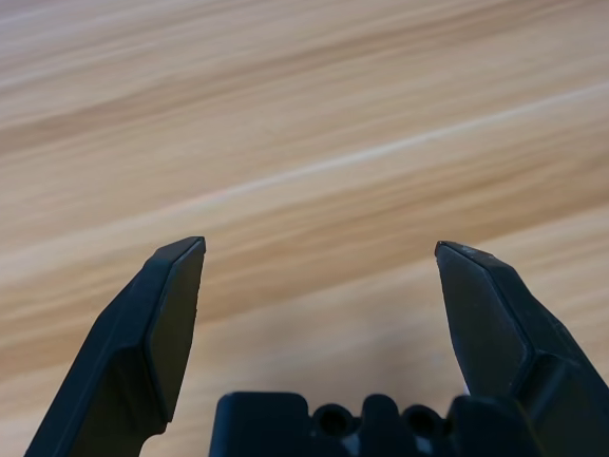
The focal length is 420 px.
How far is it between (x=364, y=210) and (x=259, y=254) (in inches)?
2.41

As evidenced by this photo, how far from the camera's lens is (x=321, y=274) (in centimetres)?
21.0

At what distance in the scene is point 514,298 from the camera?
0.292 feet

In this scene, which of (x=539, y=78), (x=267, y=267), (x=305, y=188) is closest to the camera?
(x=267, y=267)

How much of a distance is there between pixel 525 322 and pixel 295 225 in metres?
0.15

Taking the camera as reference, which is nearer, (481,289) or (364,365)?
(481,289)

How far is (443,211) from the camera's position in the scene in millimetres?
220

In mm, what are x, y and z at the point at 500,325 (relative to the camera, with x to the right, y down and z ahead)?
(41, 20, 87)

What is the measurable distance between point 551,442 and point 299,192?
0.590 feet

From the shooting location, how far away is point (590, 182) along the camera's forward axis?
0.22 metres

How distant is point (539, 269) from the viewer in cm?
19.8

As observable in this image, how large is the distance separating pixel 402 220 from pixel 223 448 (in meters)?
0.18

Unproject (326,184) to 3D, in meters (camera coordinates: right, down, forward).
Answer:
(0.012, -0.025, 0.237)

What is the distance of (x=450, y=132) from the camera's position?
24.5 cm

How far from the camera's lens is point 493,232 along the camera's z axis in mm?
211

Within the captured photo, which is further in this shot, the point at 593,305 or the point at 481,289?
the point at 593,305

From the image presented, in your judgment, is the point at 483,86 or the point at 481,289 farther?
the point at 483,86

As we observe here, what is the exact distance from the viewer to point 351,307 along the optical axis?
0.20 m

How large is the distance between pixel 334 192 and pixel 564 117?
13.9 centimetres

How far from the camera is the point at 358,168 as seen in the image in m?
0.24

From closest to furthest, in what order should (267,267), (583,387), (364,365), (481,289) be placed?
(583,387) → (481,289) → (364,365) → (267,267)

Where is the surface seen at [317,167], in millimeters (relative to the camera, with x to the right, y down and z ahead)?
(7, -36, 244)

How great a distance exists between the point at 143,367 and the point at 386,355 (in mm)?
130
